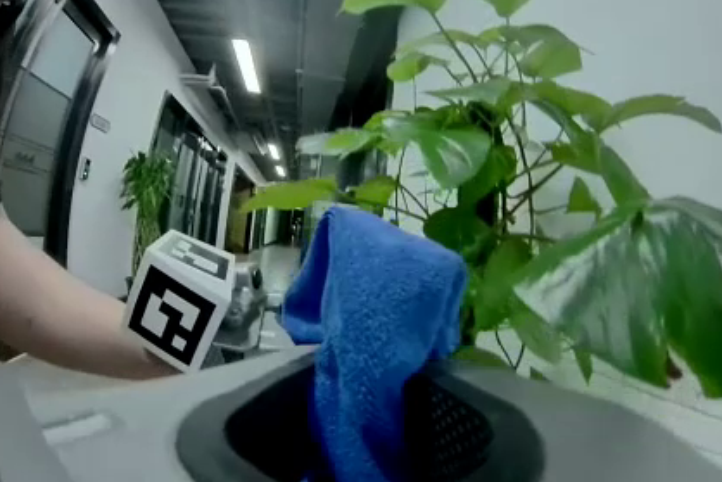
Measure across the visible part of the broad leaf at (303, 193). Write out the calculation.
Physical size ≈ 16.2 cm
Opposite edges: (248, 200), (336, 190)
Apparent size = √((336 − 248)² + (200 − 190)²) = 89 px
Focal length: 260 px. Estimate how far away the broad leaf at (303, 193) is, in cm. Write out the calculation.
Distance = focal length × physical size ÷ apparent size = 260 × 16.2 ÷ 89 = 47.3 cm
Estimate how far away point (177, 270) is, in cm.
13.8
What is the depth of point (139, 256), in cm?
223.1
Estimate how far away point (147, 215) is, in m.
2.137
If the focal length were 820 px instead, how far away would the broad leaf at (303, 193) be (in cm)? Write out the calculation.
Distance = focal length × physical size ÷ apparent size = 820 × 16.2 ÷ 89 = 149.3 cm
